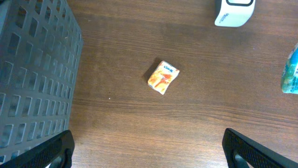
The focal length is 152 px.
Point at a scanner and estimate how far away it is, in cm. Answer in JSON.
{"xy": [235, 11], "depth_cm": 40.5}
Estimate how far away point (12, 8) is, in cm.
17.4
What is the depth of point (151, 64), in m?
0.429
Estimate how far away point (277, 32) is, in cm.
46.1
